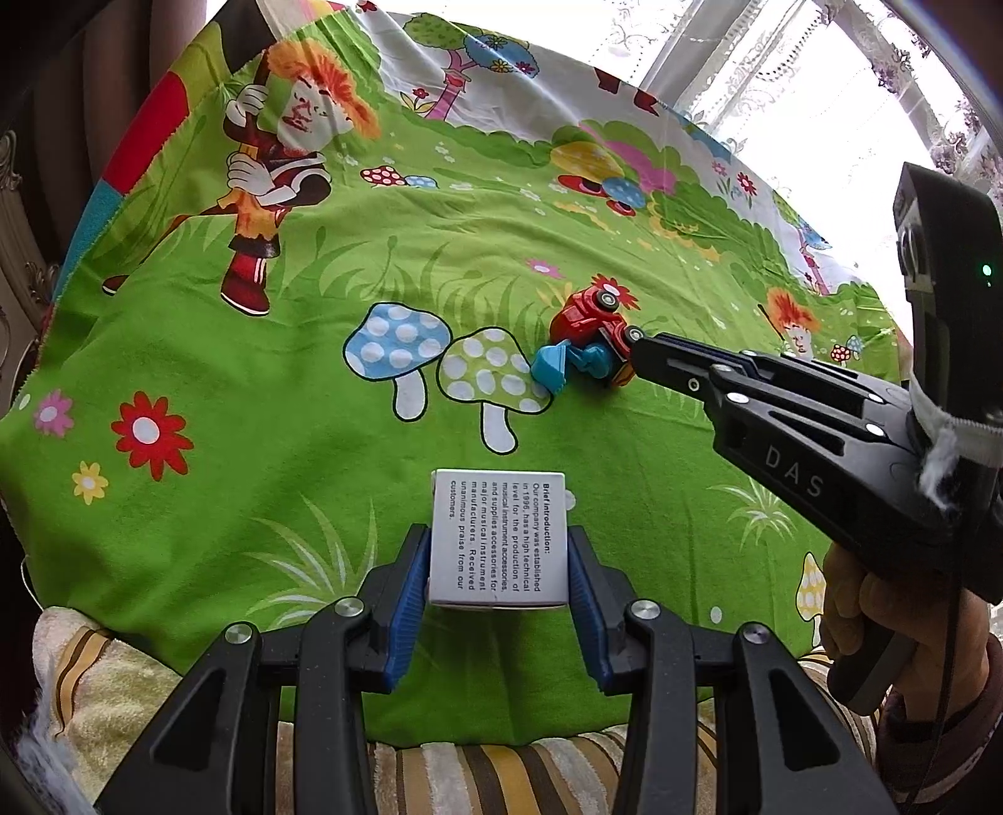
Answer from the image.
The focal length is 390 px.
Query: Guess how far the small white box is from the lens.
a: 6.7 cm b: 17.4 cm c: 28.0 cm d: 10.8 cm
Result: d
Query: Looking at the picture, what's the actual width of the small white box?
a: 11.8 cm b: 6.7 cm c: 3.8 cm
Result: c
